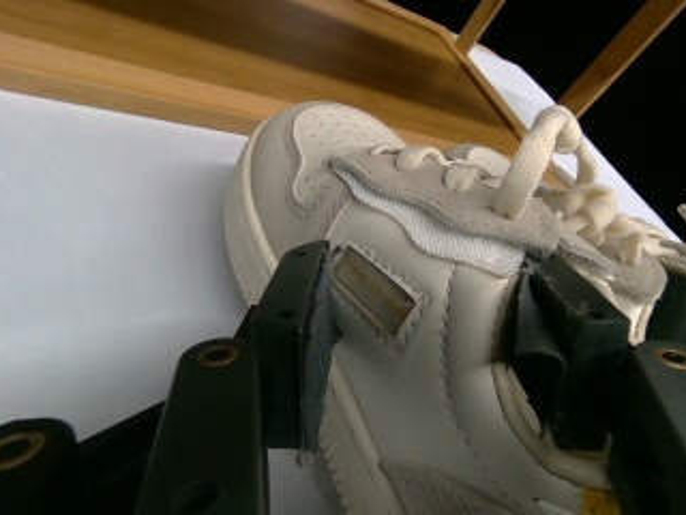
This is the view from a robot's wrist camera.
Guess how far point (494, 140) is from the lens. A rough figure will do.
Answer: Point (494, 140) sits about 34 cm away.
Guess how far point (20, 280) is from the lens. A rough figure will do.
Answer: Point (20, 280) sits about 13 cm away.
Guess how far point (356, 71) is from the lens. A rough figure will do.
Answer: Point (356, 71) sits about 31 cm away.
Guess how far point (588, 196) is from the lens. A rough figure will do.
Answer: Point (588, 196) sits about 14 cm away.
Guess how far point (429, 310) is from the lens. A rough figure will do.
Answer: Point (429, 310) sits about 9 cm away.
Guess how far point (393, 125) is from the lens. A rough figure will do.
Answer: Point (393, 125) sits about 28 cm away.
